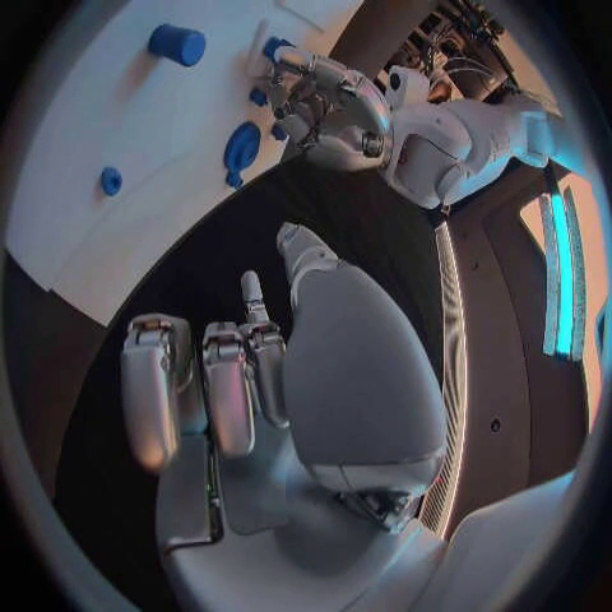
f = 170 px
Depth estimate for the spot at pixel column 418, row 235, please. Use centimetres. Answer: approx. 152.0 cm
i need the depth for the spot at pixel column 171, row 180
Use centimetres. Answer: approx. 12.2 cm
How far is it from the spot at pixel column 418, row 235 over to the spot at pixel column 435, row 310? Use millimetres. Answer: approx. 685 mm
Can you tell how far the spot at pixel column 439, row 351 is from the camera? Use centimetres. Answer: approx. 114.3 cm
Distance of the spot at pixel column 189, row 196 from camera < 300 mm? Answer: yes
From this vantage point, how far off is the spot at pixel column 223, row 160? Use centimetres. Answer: approx. 17.7 cm
